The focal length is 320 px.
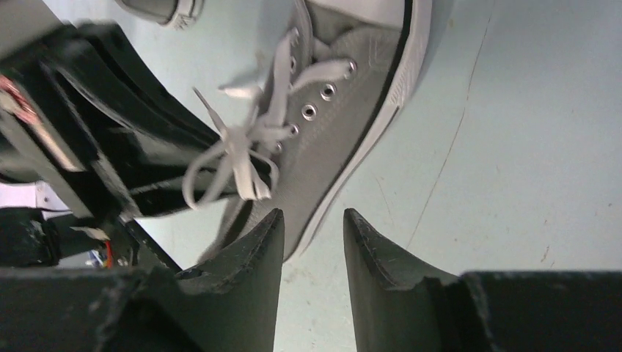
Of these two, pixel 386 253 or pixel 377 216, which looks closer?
pixel 386 253

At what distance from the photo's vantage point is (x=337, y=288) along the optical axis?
10.03 inches

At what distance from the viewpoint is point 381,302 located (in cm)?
6.8

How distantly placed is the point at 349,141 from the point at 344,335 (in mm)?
164

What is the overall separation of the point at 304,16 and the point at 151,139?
110 millimetres

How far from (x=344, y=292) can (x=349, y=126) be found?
0.451 feet

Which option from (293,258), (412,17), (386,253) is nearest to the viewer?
(386,253)

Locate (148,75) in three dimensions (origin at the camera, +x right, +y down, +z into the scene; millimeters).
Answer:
(-90, -55, 170)

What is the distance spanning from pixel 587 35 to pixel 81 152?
248mm

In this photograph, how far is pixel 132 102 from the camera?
0.497 feet

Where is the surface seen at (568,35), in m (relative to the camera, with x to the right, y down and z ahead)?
(0.125, -0.069, 0.153)

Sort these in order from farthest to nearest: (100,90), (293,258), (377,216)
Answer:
1. (293,258)
2. (377,216)
3. (100,90)

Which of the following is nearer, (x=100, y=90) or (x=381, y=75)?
(x=100, y=90)

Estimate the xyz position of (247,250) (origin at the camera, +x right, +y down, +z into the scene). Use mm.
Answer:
(-20, 22, 93)

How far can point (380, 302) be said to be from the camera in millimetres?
68

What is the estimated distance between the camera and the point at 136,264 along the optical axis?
1.469 ft

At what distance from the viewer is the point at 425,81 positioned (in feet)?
0.636

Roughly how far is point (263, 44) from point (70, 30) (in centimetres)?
14.1

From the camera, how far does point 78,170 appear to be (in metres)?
0.155

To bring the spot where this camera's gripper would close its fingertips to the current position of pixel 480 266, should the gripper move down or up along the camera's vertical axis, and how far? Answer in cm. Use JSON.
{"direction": "down", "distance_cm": 3.7}

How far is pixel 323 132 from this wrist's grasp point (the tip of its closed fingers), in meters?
0.063

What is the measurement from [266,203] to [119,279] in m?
0.184

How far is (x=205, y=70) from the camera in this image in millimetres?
307

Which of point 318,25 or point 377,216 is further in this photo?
point 377,216

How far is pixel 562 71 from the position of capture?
6.14 inches

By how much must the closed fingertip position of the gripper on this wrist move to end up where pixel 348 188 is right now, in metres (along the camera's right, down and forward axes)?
(0.027, -0.009, 0.086)

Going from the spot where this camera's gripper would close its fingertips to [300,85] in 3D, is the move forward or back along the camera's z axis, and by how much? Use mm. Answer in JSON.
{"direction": "forward", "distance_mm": 32}
